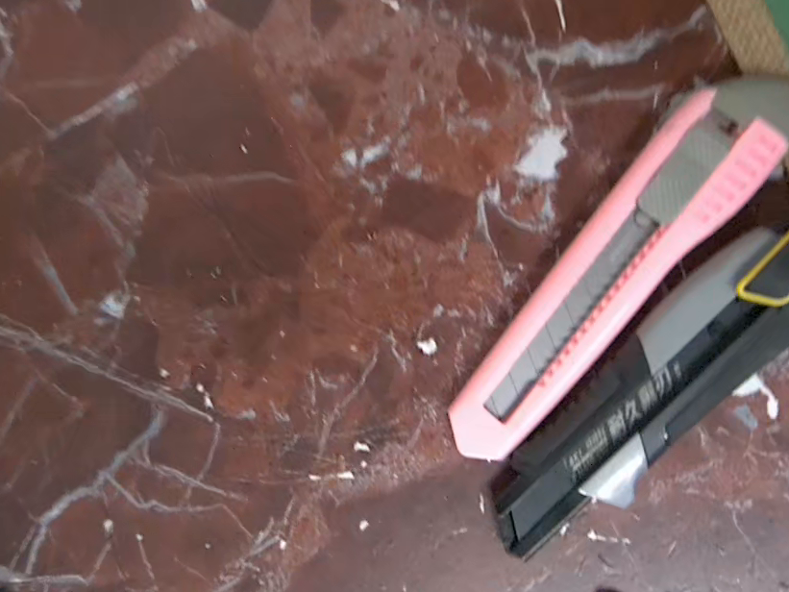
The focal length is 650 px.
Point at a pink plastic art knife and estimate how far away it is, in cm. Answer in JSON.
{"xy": [713, 151], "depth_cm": 21.5}
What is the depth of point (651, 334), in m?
0.212
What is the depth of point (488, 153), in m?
0.241
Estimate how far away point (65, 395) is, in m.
0.255
